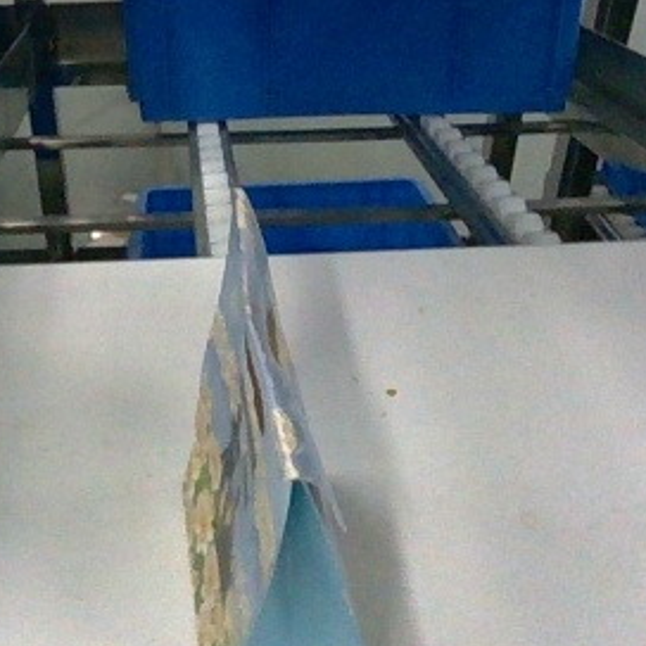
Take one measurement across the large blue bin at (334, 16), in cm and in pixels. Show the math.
True span ≈ 44.4 cm
Edges: (126, 23), (577, 10)
Span in the image = sqrt((577 - 126)^2 + (23 - 10)^2) = 451 px
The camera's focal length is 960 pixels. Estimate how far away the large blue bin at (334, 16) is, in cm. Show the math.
Depth = focal length * true span / span in the image = 960 * 44.4 / 451 = 94.5 cm
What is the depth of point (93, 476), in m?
0.42
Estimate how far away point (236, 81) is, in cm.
95.6
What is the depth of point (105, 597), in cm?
37.1
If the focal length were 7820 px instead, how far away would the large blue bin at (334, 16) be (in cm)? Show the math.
Depth = focal length * true span / span in the image = 7820 * 44.4 / 451 = 769.9 cm
